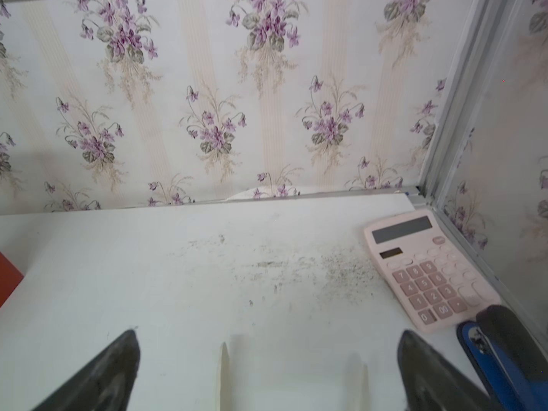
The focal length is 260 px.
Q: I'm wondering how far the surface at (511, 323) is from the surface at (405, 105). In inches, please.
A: ~14.1 in
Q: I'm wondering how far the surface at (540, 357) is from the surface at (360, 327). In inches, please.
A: ~6.2 in
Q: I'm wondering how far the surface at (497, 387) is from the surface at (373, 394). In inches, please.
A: ~4.7 in
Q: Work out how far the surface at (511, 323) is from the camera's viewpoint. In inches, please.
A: 10.5 in, roughly.
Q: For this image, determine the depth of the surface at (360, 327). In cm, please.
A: 32.9 cm, roughly.
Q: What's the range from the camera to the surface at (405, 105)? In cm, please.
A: It's about 48.8 cm away.
